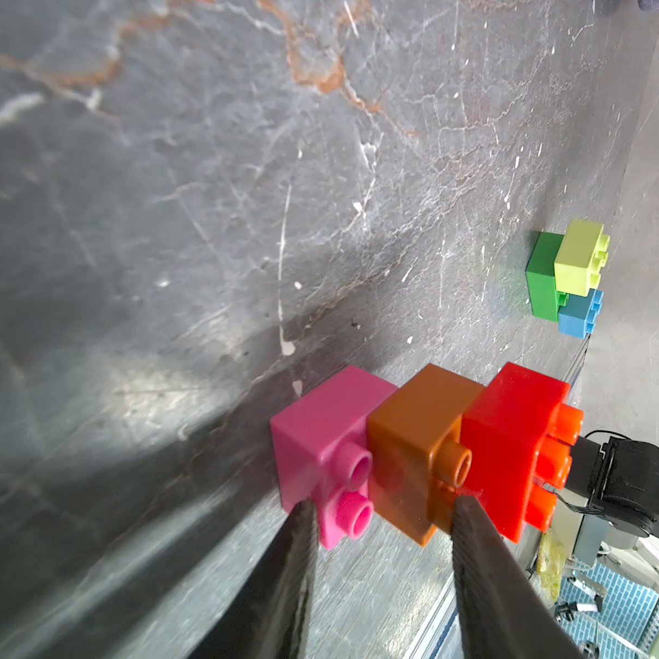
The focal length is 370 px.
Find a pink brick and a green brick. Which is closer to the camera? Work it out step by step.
Pink brick: at (324, 458), depth ≈ 8.7 cm
Green brick: at (547, 298), depth ≈ 26.9 cm
Comparison: 8.7 < 26.9
Closer to the camera: pink brick
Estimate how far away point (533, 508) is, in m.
0.10
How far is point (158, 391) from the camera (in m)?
0.07
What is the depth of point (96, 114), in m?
0.05
